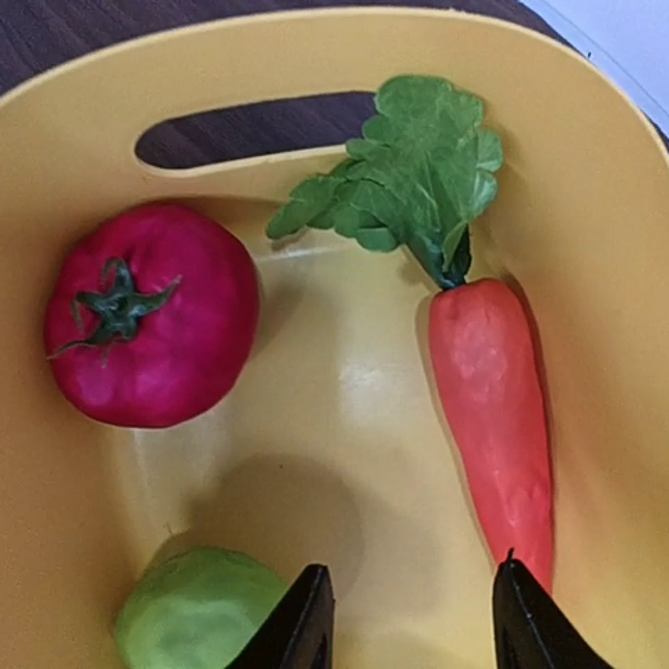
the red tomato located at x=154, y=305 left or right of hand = Left
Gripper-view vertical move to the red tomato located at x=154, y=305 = Up
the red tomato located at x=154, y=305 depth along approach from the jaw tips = 6 cm
